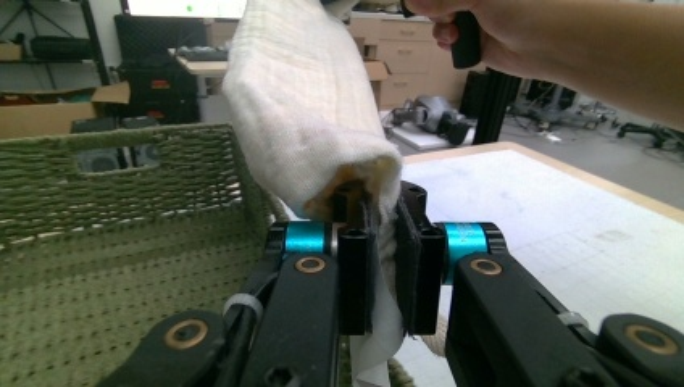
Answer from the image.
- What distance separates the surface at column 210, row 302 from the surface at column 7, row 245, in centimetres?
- 24.2 centimetres or so.
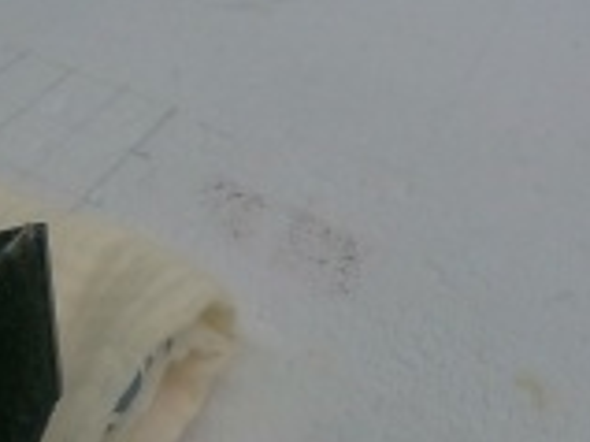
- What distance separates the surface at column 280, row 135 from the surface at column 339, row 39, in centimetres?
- 6.2 centimetres or so.
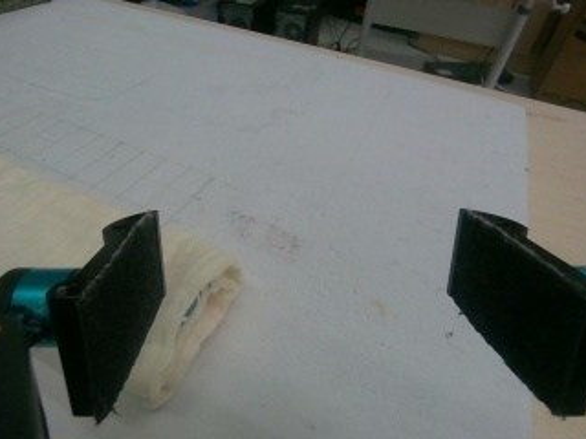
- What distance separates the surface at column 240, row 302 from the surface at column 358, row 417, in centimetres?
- 7.2 centimetres or so.
